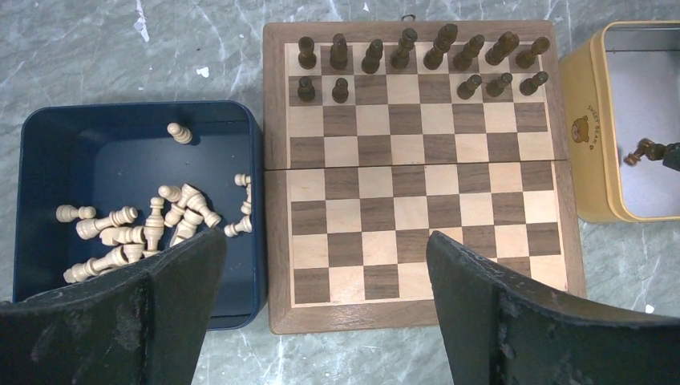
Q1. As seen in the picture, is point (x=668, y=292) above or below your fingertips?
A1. below

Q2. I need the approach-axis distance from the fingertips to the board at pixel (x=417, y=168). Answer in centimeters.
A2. about 14.0 cm

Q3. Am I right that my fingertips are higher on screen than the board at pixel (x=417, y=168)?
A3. no

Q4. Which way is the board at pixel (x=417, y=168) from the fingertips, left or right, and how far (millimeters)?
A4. right: 77 mm

